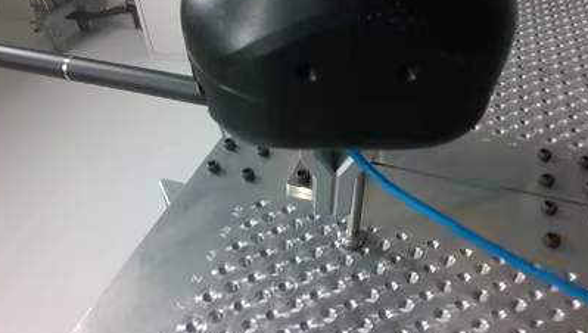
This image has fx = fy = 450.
Does the spot at column 450, row 171 appear deeper in the image than the spot at column 546, row 106? Write 1 for yes and 0 for no.
0
At what distance from the camera does the spot at column 186, row 273 appear? Give it in centimeters. Answer in a sentence.
The spot at column 186, row 273 is at a depth of 27.6cm.
How far off is the spot at column 525, row 77 from whoever took this picture? Give it in centimeters. Answer in a sentence.
From where the picture was taken, the spot at column 525, row 77 is about 44.1cm away.
How far into the scene is the spot at column 34, row 313, counting from the camera? Give it in centimeters. Answer in a sentence.
Looking through the camera, the spot at column 34, row 313 is about 106.6cm away.
